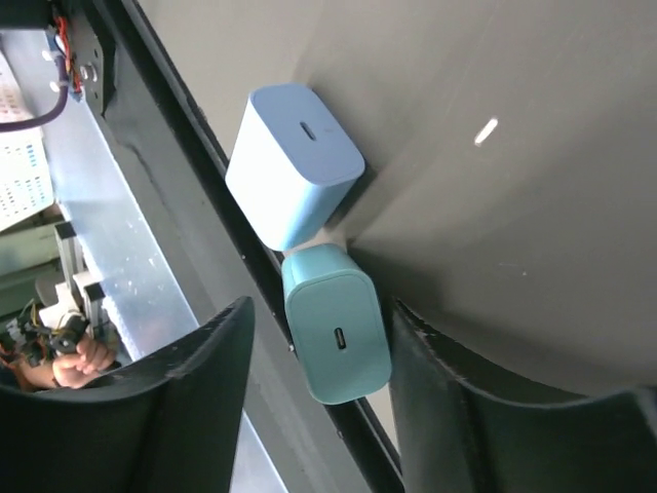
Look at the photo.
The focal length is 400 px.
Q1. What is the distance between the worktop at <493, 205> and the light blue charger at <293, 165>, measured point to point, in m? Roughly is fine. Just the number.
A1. 0.06

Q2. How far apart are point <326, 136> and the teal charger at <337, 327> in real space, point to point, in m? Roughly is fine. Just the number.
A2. 0.06

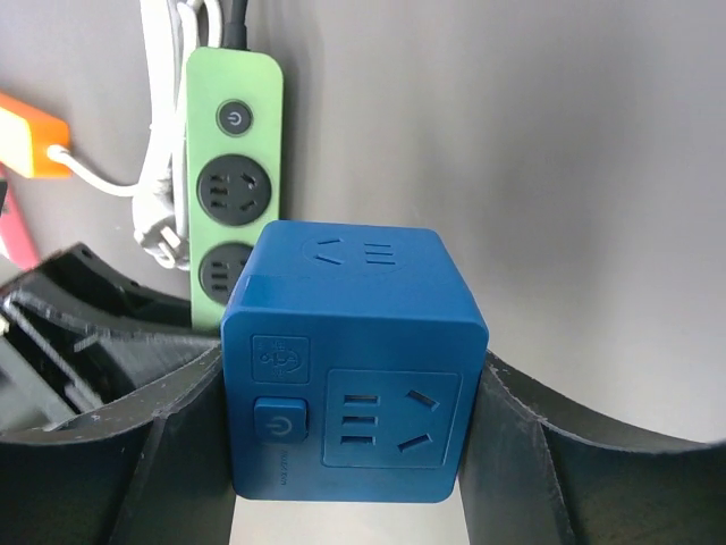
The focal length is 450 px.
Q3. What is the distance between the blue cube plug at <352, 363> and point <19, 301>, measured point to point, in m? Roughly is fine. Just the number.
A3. 0.18

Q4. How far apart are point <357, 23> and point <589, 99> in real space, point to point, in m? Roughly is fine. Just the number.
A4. 0.11

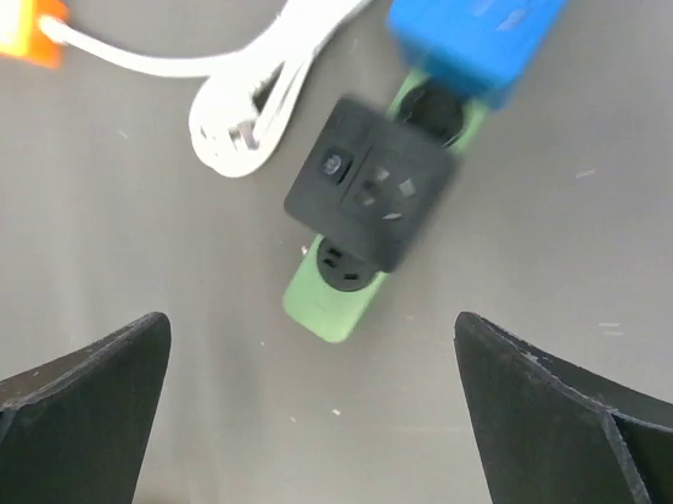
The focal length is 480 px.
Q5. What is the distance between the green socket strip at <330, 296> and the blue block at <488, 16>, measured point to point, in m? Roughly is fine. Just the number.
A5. 0.16

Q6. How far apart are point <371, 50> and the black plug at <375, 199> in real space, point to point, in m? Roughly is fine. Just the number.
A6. 0.13

